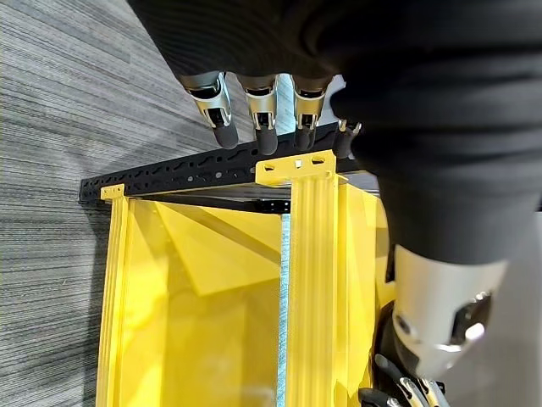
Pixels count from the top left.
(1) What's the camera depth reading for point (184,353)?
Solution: Around 20 inches
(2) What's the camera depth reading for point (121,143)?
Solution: Around 23 inches
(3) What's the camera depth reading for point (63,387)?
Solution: Around 20 inches
